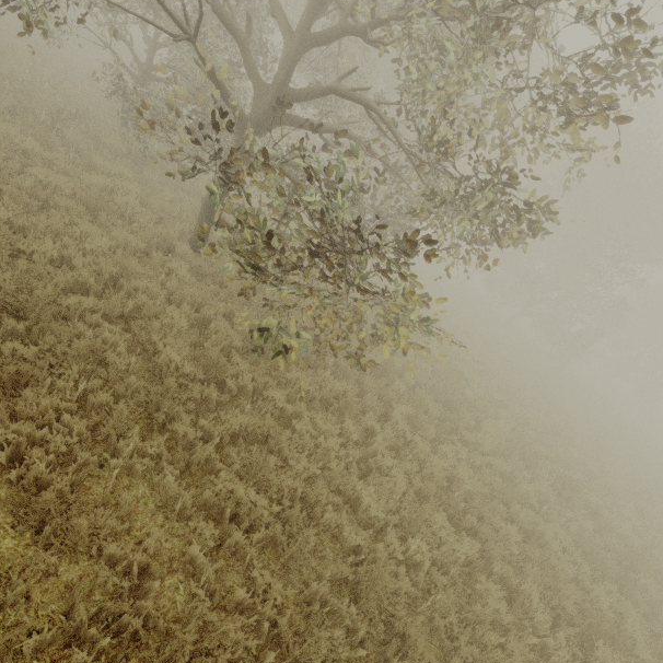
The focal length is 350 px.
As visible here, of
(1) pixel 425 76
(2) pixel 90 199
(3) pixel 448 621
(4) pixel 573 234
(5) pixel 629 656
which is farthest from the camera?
(4) pixel 573 234

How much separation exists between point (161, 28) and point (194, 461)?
6.84 metres

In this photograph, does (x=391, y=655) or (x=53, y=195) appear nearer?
(x=391, y=655)

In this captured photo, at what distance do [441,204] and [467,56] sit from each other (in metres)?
1.94

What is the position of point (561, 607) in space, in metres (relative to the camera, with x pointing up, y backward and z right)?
(-4.80, -6.01, 3.99)

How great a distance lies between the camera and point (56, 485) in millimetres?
3306

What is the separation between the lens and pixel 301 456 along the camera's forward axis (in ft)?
17.9

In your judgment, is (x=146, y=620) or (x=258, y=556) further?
(x=258, y=556)

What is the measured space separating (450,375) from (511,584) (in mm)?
5761

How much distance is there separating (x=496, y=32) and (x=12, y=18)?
89.6 feet

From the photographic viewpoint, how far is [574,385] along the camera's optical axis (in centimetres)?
2379

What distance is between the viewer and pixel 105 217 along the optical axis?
25.6ft

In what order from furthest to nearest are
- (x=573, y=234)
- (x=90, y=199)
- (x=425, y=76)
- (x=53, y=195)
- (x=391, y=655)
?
1. (x=573, y=234)
2. (x=90, y=199)
3. (x=53, y=195)
4. (x=425, y=76)
5. (x=391, y=655)

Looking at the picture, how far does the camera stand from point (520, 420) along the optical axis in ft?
39.3

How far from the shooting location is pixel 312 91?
23.6 feet

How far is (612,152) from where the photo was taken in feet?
70.7

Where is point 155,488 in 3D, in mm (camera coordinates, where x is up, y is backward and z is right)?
(-1898, -4197, -2119)

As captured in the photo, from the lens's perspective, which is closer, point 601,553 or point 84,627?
point 84,627

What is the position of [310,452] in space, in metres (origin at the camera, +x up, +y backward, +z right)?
(-1.89, -5.44, -0.33)

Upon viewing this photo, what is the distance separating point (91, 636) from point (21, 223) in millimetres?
6755

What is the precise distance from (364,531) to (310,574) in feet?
3.91

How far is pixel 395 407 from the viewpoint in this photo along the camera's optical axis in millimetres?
8102

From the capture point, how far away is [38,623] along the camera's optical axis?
2848mm
